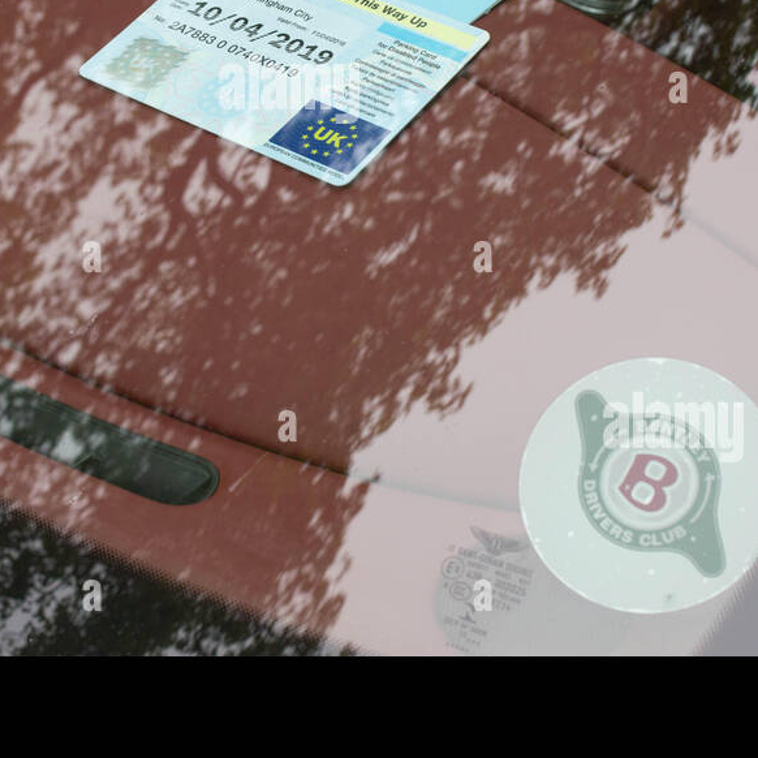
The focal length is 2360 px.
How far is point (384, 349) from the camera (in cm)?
92.6
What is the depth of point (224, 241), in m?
0.959
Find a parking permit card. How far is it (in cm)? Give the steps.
Location: (287, 61)
Edges: (107, 44), (452, 78)
Apparent span = sqrt((452 - 107)**2 + (78 - 44)**2) = 347 px
Actual span ~ 15.2 cm
Depth = focal length * actual span / apparent span = 2360 * 15.2 / 347 = 103.4 cm
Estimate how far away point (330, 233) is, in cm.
96.4
